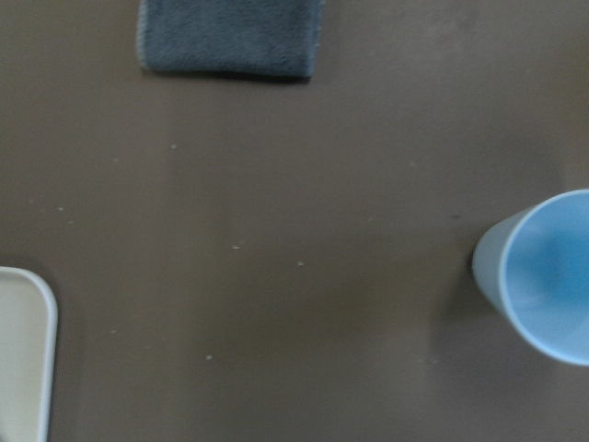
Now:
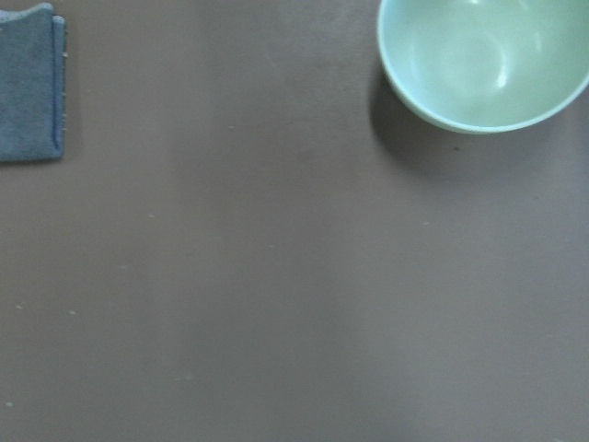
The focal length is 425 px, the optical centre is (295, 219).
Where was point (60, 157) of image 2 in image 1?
[310, 76]
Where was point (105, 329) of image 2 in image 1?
[339, 284]
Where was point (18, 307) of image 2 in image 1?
[236, 243]
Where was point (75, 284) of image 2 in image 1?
[308, 227]
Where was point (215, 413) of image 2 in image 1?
[462, 401]
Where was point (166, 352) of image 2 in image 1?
[411, 322]
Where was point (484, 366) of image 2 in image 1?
out of view
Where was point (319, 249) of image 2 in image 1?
out of view
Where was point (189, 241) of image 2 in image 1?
[457, 198]
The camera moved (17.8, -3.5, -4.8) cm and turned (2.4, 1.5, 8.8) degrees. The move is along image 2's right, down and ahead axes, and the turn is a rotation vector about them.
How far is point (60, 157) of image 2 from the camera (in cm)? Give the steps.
Same point in image 1: (310, 76)
Lens distortion: small
Without the rotation = (310, 76) rotated by (-2.4, -1.5, -8.8) degrees = (278, 96)
Shift in x = 278 - 60 = 218 px
Pixels from centre = 278 - 295 = -17 px
Depth = (focal length * move right - pixels from centre * move ahead) / shift = (425 * 17.8 - (-17) * (-4.8)) / 218 = (7565 - 81.6) / 218 = 7483.4 / 218 = 34.3 cm
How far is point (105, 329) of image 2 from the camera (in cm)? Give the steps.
Same point in image 1: (339, 284)
Lens distortion: small
Without the rotation = (339, 284) rotated by (-2.4, -1.5, -8.8) degrees = (339, 295)
Shift in x = 339 - 105 = 234 px
Pixels from centre = 339 - 295 = 44 px
Depth = (focal length * move right - pixels from centre * move ahead) / shift = (425 * 17.8 - 44 * (-4.8)) / 234 = (7565 - (-211.2)) / 234 = 7776.2 / 234 = 33.2 cm
